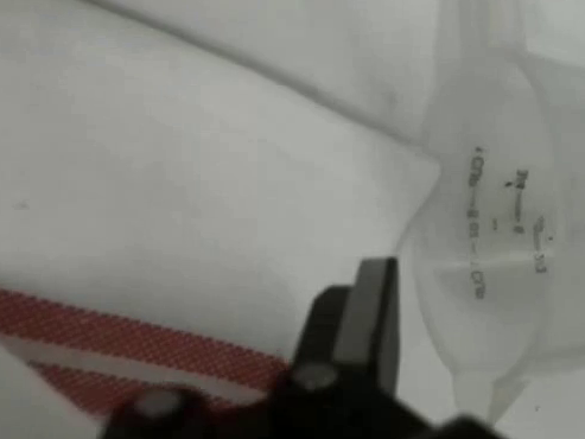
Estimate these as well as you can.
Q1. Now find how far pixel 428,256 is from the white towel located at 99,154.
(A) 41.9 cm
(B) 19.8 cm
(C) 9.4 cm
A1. (C)

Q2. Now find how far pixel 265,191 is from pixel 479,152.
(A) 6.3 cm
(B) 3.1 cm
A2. (A)

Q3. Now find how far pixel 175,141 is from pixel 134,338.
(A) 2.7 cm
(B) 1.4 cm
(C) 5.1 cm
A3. (C)

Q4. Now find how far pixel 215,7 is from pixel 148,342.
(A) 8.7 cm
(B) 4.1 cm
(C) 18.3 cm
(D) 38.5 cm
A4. (A)

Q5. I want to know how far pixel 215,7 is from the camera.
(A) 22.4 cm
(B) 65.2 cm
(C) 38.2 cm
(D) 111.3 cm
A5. (A)

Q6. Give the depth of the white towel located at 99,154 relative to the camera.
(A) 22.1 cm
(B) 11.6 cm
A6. (A)

